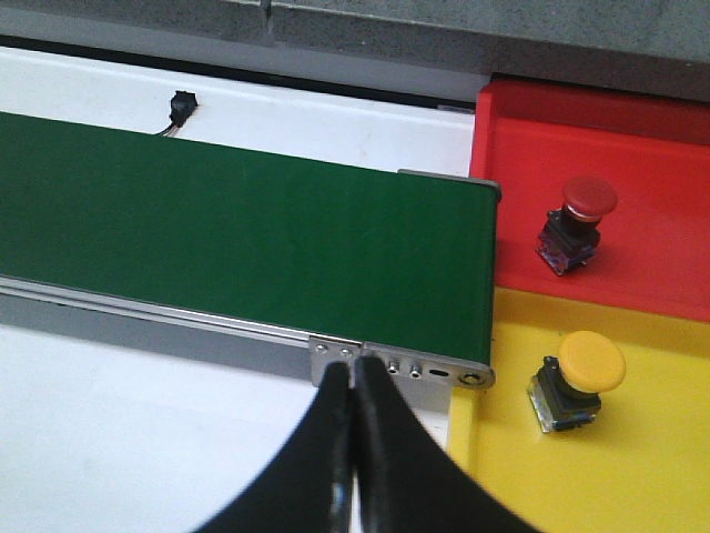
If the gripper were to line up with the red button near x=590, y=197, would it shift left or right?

The red button near x=590, y=197 is positioned to the gripper's right.

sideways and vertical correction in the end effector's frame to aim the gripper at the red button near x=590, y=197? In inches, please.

In the gripper frame, pointing the fingers straight at the red button near x=590, y=197 calls for a shift of 6.5 inches to the right and 1.1 inches down.

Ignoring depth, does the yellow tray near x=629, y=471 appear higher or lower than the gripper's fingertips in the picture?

In the picture, the yellow tray near x=629, y=471 appears lower than the gripper's fingertips.

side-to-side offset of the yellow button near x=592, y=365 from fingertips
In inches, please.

Seen from the wrist camera, the yellow button near x=592, y=365 is offset from the fingertips by 5.3 inches to the right.

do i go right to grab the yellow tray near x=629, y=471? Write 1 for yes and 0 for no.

1

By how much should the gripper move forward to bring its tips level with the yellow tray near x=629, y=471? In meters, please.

Along the tool axis, the yellow tray near x=629, y=471 sits beyond the tool tip by 0.184 meters.

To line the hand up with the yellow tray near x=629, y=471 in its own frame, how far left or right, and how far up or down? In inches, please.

To line the gripper up with the yellow tray near x=629, y=471 in its own frame, it should move 6.8 inches to the right and 7.2 inches down.

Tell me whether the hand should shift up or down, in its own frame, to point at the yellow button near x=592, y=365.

In gripper coordinates, the vertical direction toward the yellow button near x=592, y=365 is down.

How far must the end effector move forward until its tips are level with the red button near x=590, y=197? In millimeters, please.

For the fingertips to be even with the red button near x=590, y=197, the arm must advance 285 millimeters.

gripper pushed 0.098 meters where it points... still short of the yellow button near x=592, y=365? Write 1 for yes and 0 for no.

1

